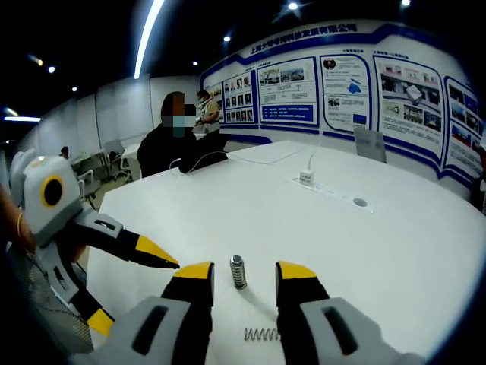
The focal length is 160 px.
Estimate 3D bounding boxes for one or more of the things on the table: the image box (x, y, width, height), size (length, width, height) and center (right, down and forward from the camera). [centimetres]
- metal spring: [230, 256, 17, 34], [1.5, 0.8, 5.7], [-0.5, 11.0, 16.7] cm

